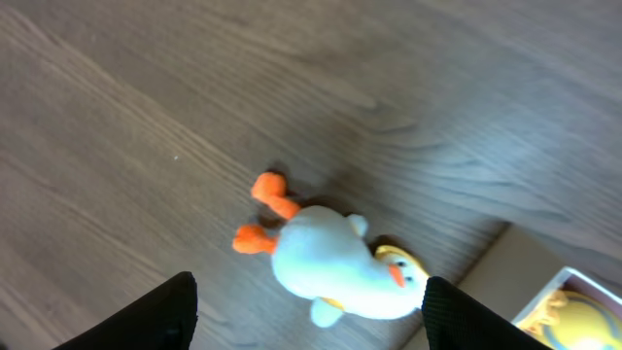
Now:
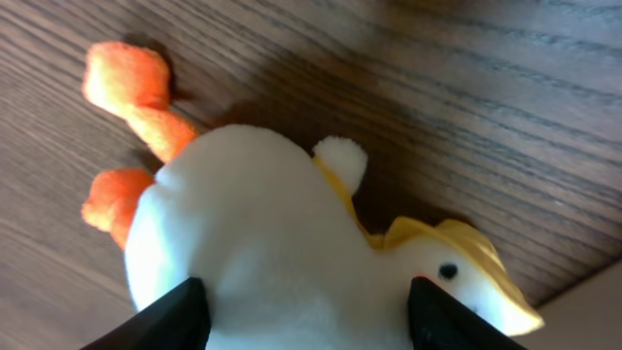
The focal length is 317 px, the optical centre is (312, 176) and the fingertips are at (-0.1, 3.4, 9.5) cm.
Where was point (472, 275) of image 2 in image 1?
[409, 265]
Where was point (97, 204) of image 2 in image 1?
[244, 237]
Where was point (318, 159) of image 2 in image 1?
[348, 220]
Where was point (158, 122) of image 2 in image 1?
[283, 204]
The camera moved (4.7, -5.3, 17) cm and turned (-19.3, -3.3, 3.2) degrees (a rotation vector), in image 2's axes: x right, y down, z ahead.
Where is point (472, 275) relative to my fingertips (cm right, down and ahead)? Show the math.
In image 1: (409, 265)
Lens distortion: small
With the camera's turn undone = (409, 265) rotated by (19.3, 3.3, -3.2) degrees = (428, 151)
Shift in y = 151 − 275 = -124 px
Pixels from centre = 151 − 176 = -25 px
Depth = (focal length × move down − pixels from centre × move ahead) / shift = (317 × (-5.3) − (-25) × 17) / (-124) = (-1680.1 − (-425)) / (-124) = -1255.1 / (-124) = 10.1 cm
Right of the camera = (x − centre x) × depth / focal length = (472 − 312) × 10.1 / 317 = 5.1 cm
Down from the camera = (y − centre y) × depth / focal length = (275 − 176) × 10.1 / 317 = 3.2 cm
From the fingertips = (right, down, depth) − fingertips = (5.1, 3.2, 10.1) − (-0.1, 3.4, 9.5) = (5.2, -0.2, 0.6) cm
Between the fingers? no
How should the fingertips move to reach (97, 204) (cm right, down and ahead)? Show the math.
In image 1: (244, 237)
Lens distortion: small
With the camera's turn undone = (244, 237) rotated by (19.3, 3.3, -3.2) degrees = (264, 132)
Shift in x = 264 − 97 = 167 px
Pixels from centre = 264 − 312 = -48 px
Depth = (focal length × move right − pixels from centre × move ahead) / shift = (317 × 4.7 − (-48) × 17) / 167 = (1489.9 − (-816)) / 167 = 2305.9 / 167 = 13.8 cm
Right of the camera ≈ -9.5 cm
Down from the camera ≈ 1.3 cm
From the fingertips = (right, down, depth) − fingertips = (-9.5, 1.3, 13.8) − (-0.1, 3.4, 9.5) = (-9.4, -2.1, 4.3) cm
Between the fingers? no
